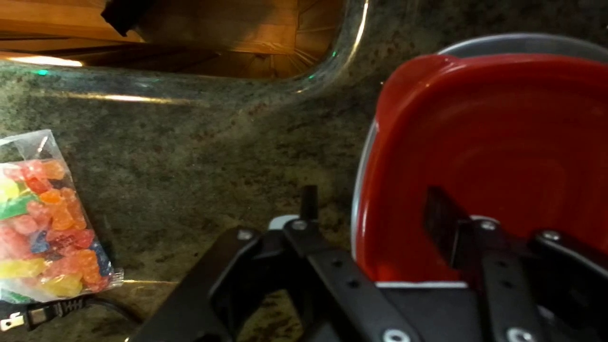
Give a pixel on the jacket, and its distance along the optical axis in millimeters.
not in frame
Give the depth of the plug relative to the camera. [millimeters] Roughly is fine.
279 millimetres
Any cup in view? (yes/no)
no
